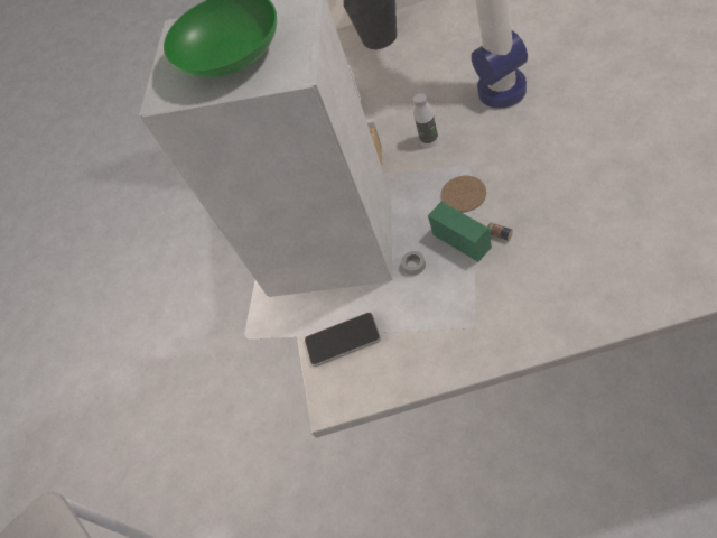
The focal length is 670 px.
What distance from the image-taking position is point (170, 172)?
2.811 m

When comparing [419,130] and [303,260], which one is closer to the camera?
[303,260]

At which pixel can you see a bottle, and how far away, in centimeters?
(425,121), 153.4 centimeters

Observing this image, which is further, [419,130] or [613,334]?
[419,130]

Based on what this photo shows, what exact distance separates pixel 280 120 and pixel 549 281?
63.1cm

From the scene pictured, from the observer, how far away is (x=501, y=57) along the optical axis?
1513 mm

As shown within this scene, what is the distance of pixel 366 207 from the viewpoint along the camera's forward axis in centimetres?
124.4

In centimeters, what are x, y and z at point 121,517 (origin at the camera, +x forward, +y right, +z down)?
(203.0, -69.9, 73.4)

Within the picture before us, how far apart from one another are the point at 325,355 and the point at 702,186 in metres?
0.857

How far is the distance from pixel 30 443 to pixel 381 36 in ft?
5.586

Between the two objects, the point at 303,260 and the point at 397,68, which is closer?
the point at 303,260

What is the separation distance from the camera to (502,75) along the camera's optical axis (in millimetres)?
1540

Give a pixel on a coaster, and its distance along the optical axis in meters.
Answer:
(464,193), 1.497 meters

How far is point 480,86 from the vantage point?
1625mm

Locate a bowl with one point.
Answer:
(221, 36)

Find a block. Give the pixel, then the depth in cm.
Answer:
[459, 231], 136.0 cm

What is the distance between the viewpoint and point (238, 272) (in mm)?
2430

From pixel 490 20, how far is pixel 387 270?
1.941 ft

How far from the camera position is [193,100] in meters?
1.036

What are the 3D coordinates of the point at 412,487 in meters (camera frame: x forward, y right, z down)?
(1.855, 0.151, 0.605)

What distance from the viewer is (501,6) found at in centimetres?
141.9
